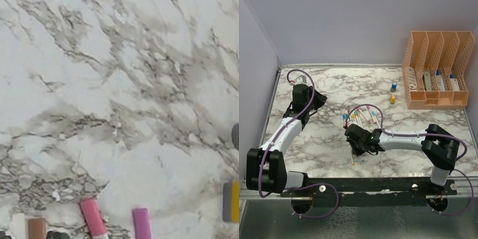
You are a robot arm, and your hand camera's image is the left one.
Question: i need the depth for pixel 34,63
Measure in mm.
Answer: 351 millimetres

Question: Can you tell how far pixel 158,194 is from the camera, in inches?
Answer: 16.9 inches

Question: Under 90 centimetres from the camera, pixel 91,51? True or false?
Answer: True

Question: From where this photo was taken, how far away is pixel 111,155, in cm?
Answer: 39.4 centimetres

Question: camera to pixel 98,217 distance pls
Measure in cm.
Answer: 35.7 centimetres

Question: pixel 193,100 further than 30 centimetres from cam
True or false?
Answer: True

